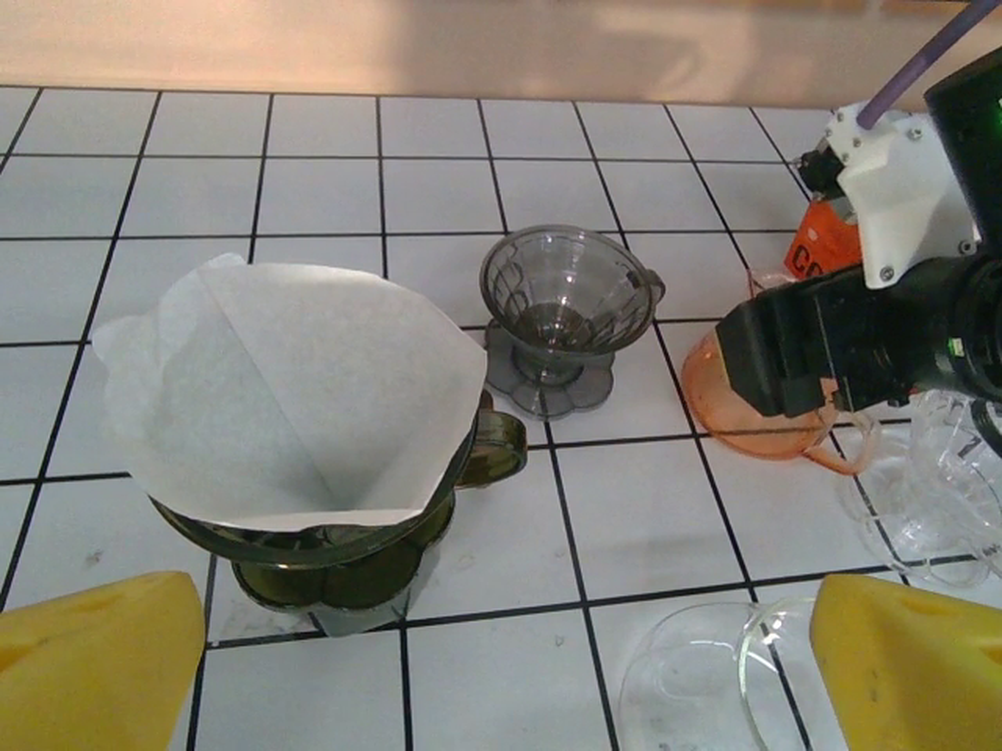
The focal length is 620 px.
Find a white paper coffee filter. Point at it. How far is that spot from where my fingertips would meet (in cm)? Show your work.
Where the fingertips would meet: pixel (507, 604), depth ≈ 9.4 cm
White paper coffee filter: pixel (287, 398), depth ≈ 22.5 cm
Forward = object depth - fingertip depth = 22.5 - 9.4 = 13.1 cm
Right of the fingertips ≈ -7.8 cm
Down from the fingertips ≈ -2.7 cm
Total distance = sqrt(forward^2 + right^2 + down^2) = sqrt(13.1^2 + (-7.8)^2 + (-2.7)^2) = 15.5 cm
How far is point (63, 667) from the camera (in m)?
0.066
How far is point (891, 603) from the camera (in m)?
0.079
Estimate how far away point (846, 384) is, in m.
0.273
